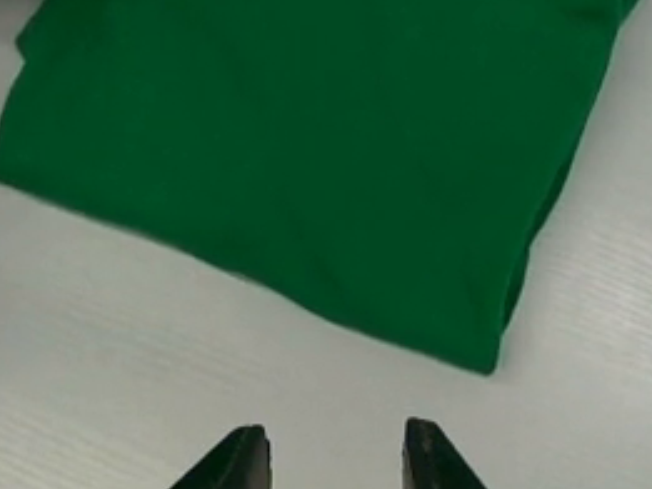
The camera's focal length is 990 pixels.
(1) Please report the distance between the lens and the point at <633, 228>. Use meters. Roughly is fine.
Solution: 0.39 meters
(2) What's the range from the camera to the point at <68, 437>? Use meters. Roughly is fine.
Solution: 0.41 meters
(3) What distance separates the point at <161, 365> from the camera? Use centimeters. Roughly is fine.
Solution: 40 centimeters
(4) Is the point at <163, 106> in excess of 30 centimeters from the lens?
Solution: yep
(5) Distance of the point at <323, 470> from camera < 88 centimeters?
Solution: yep
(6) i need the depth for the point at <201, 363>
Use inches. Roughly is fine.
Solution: 16 inches
